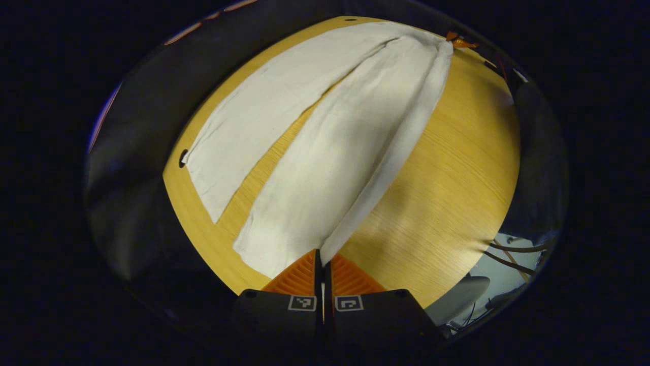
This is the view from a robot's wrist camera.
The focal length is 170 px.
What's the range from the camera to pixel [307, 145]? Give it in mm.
213
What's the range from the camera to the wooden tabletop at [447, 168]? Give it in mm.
175
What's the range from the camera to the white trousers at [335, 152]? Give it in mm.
202
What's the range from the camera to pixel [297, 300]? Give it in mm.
65
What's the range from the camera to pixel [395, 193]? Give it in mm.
189
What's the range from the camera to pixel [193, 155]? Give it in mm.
294
